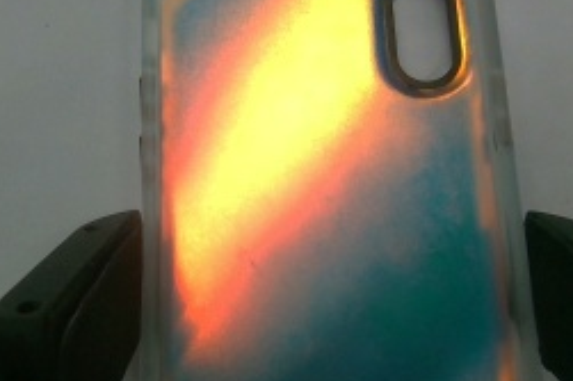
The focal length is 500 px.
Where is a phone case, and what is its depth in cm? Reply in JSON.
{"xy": [341, 363], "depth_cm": 8.8}
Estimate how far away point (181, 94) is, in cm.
9.3
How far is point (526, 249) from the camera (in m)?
0.087
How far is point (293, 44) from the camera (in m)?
0.094
